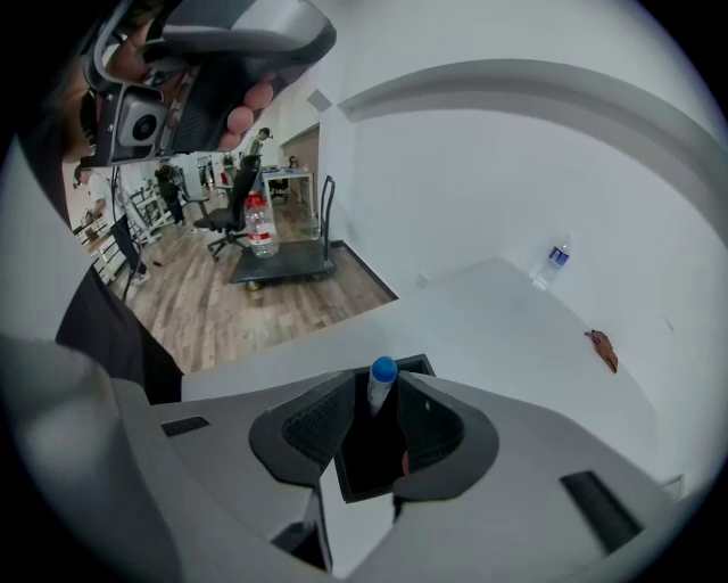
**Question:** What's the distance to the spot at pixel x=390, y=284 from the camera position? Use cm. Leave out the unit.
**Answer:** 128.9

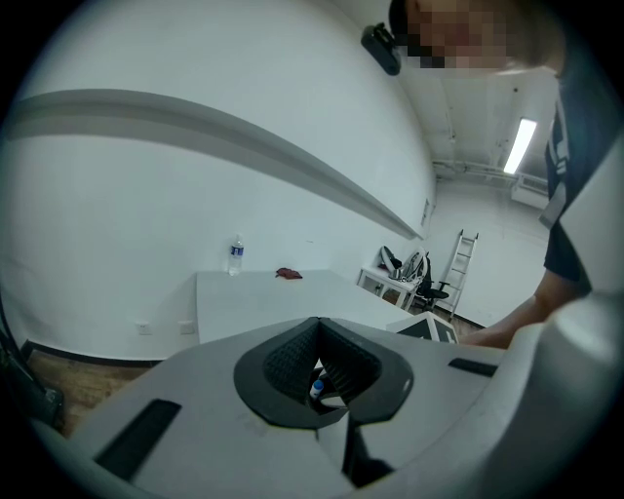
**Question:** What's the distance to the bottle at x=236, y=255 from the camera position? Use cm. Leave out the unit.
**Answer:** 67.8

